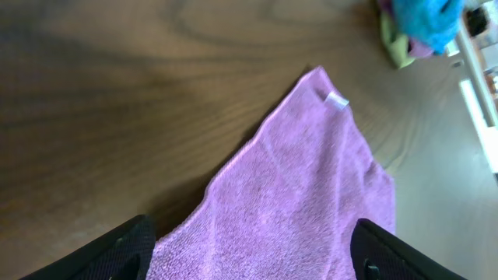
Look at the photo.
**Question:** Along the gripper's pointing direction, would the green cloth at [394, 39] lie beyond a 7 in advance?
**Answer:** Yes

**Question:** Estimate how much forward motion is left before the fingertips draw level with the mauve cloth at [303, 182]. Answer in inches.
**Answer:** The mauve cloth at [303, 182] is 4.6 in ahead.

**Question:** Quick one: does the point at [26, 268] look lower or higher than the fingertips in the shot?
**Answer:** The point at [26, 268] is lower in the shot.

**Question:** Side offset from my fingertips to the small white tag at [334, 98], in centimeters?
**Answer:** My estimate is 9.1 cm to the right.

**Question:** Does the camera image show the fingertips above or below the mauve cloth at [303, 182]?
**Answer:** In the camera image, the fingertips are below the mauve cloth at [303, 182].

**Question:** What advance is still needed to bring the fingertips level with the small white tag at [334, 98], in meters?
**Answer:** Close to 0.194 m.

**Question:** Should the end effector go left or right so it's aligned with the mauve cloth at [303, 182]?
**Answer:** Should be right.

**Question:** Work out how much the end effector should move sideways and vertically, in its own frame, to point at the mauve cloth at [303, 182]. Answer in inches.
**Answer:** Move the gripper 1.9 in to the right and 2.4 in down.

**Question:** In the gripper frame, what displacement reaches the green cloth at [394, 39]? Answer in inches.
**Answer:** In the gripper's frame, the offset from the fingertips to the green cloth at [394, 39] is 9.4 in to the right, 1.6 in up and 14.9 in forward.

